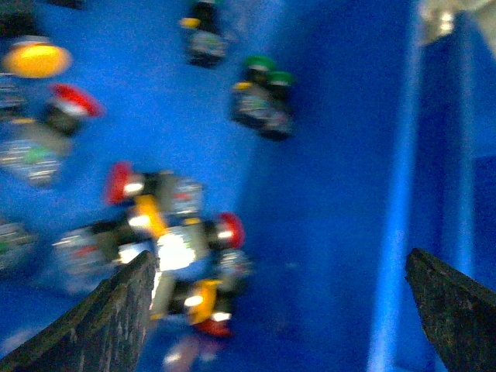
### After turning this image 90 degrees to the right, is the yellow cap at (32,60) in the top or bottom half?
top

### Suppose the red cap at (119,174) is centered in the frame; which way should the camera turn to center the yellow cap at (32,60) instead, right or left?
left

### Viewed upside down, would the red cap at (119,174) look higher in the photo than the yellow cap at (32,60)?
yes

